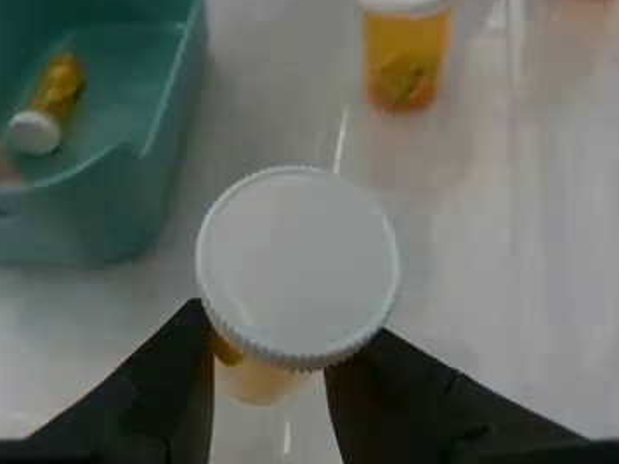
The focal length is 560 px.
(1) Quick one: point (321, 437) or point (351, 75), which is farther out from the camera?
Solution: point (351, 75)
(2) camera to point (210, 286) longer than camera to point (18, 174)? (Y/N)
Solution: N.
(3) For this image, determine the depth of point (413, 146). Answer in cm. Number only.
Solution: 29.0
